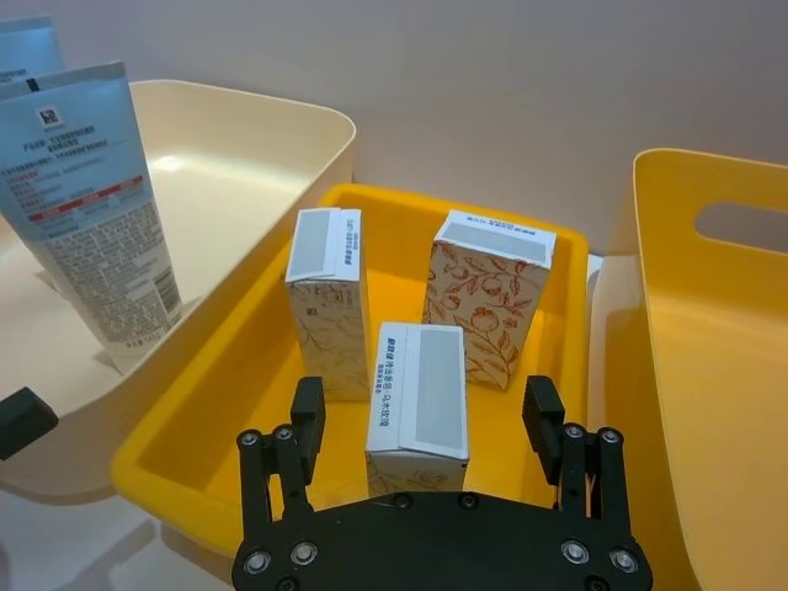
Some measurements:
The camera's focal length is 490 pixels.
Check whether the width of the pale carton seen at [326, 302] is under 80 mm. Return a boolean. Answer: true
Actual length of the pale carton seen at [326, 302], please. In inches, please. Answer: around 3.9 in
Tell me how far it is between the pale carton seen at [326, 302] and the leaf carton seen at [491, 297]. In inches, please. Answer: About 3.5 in, straight-line.
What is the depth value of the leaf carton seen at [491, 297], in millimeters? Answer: Around 260 mm.
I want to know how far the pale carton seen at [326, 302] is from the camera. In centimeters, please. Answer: About 22.9 cm from the camera.
